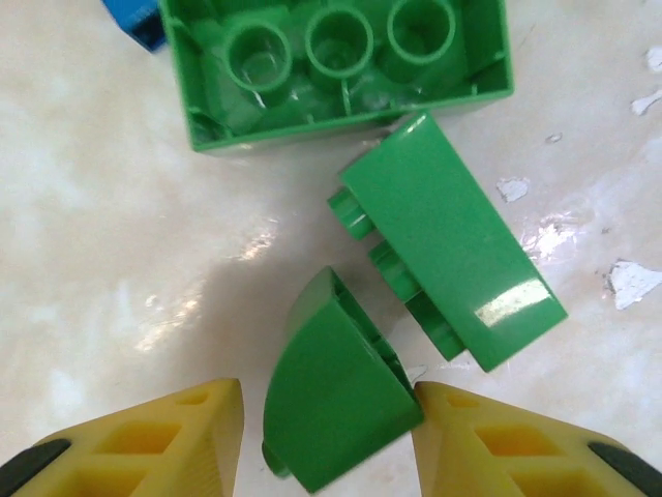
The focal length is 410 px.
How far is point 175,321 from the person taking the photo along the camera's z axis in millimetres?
108

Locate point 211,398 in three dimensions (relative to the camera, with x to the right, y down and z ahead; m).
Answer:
(-0.022, 0.029, 0.080)

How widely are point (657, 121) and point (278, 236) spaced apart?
10.1 cm

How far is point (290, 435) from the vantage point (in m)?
0.074

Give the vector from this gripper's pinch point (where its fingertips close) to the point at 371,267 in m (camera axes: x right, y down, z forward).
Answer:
(0.012, -0.030, 0.013)

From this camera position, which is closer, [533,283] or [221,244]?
[533,283]

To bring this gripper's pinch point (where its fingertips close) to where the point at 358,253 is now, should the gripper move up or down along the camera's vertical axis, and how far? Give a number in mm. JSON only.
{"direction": "up", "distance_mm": 34}

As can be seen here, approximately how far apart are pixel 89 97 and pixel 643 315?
0.510ft

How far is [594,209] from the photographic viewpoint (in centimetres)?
10.5

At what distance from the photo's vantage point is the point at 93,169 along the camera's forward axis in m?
0.101

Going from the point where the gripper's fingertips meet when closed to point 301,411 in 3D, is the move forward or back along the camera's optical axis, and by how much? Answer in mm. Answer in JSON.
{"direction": "back", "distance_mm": 20}

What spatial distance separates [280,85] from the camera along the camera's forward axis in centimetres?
8.1

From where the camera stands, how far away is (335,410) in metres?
0.074

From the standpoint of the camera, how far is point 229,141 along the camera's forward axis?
0.079 metres

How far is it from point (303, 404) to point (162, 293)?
0.053m

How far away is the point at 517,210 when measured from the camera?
10.5cm

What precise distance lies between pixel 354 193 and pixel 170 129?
2.16 inches

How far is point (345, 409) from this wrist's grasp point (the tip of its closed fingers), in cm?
2.1

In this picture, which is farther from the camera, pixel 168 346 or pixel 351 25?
pixel 168 346

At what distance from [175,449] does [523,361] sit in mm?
93

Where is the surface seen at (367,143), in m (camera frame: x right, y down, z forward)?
(0.011, -0.027, 0.102)

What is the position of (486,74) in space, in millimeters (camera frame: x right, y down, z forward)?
(34, -37, 85)

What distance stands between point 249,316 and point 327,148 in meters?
0.048

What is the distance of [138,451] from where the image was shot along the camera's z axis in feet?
0.237

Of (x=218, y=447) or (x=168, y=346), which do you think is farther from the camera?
(x=168, y=346)
